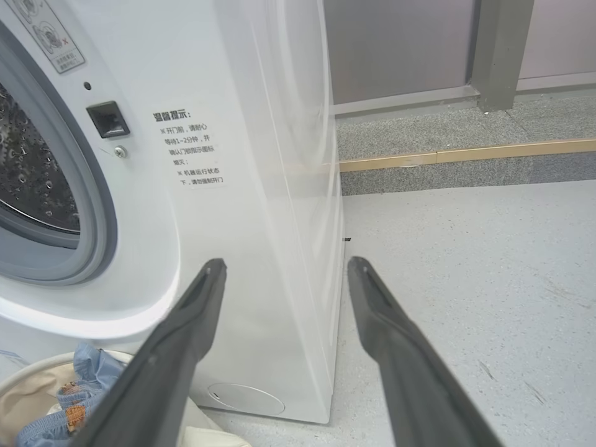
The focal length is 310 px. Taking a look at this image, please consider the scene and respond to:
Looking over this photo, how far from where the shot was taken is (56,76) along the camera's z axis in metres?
0.183

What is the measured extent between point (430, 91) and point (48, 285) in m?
1.121

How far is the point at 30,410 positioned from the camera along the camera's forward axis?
396 mm

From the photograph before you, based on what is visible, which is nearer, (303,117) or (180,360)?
(180,360)

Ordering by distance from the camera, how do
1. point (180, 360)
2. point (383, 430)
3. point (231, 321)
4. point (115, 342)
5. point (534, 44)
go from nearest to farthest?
1. point (180, 360)
2. point (231, 321)
3. point (115, 342)
4. point (383, 430)
5. point (534, 44)

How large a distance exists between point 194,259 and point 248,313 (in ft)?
0.244

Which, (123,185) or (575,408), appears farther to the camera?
(575,408)

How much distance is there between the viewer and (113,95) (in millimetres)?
186

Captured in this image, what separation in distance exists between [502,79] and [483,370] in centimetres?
82.4

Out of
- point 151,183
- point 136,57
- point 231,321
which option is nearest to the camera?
point 136,57

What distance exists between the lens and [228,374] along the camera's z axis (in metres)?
0.368

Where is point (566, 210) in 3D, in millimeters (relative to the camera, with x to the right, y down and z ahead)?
(637, -32, 727)

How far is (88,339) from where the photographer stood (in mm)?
385

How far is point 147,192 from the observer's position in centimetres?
23.1

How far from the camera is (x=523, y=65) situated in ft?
3.023

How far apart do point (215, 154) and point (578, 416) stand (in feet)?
1.914

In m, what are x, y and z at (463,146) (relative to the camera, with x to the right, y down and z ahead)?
(0.435, -0.204, 0.813)

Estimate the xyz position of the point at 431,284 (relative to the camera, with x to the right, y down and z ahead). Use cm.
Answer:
(27.1, 12.4, 63.2)

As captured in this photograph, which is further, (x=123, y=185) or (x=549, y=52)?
(x=549, y=52)

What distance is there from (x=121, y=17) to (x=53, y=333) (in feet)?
1.389

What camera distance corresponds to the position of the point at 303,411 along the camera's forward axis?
40.8 centimetres

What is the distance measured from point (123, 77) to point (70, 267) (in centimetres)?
25.5

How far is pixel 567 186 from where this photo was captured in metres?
0.788
